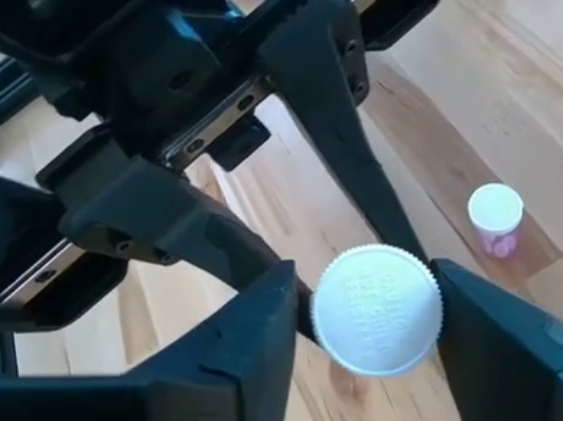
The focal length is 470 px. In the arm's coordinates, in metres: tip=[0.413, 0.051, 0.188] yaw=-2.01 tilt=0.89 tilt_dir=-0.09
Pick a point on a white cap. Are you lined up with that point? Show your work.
White cap: pixel (377, 307)
Going straight down, the gripper lands at: (370, 277)
Gap right in the image ≈ 0.004 m
Gap up in the image ≈ -0.009 m
Image right, in the arm's axes = (cos(yaw), sin(yaw)) = (cos(-2.01), sin(-2.01)) = (-0.425, -0.905)
Image up, in the arm's axes = (-sin(yaw), cos(yaw)) = (0.905, -0.425)
Move = gap right · image right + gap up · image up = 0.004 · (-0.425, -0.905) + (-0.009) · (0.905, -0.425) = (-0.010, 0.000) m
Target = tip + move = (0.413, 0.051) + (-0.010, 0.000) = (0.403, 0.051) m
Distance to move = √((-0.010)² + 0.000²) = 0.010 m
Lined up (within 0.02 m)? 0.010 < 0.02, so yes
